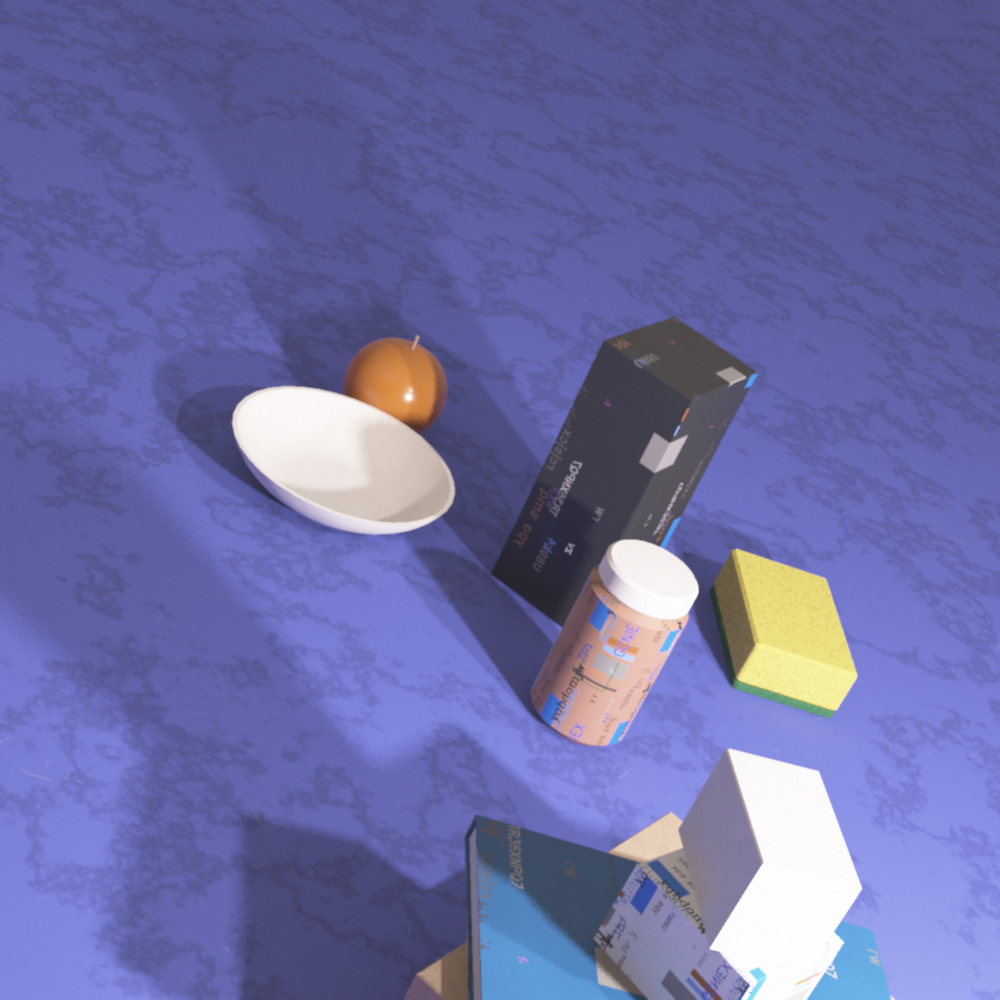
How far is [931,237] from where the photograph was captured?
2.197 meters

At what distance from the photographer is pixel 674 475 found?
46.70 inches

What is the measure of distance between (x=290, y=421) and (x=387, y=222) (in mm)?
411

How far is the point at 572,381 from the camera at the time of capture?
1.514 metres

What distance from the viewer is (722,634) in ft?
4.183

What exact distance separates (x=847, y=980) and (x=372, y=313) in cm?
73.6

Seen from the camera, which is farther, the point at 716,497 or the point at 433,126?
the point at 433,126

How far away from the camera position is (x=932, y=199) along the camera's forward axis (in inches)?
91.54

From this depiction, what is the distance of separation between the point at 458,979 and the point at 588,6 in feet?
5.980

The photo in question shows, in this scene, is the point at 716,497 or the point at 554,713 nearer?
the point at 554,713

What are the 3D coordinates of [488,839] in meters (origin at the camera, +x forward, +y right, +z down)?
(0.868, -0.005, 0.151)

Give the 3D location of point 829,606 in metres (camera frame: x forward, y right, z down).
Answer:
(1.292, 0.218, 0.070)

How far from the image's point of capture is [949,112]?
2.717 metres

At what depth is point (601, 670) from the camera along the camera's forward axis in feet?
3.561

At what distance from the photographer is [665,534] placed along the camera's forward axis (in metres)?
1.247

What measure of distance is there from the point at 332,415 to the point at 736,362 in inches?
10.60

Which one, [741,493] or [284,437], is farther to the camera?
[741,493]
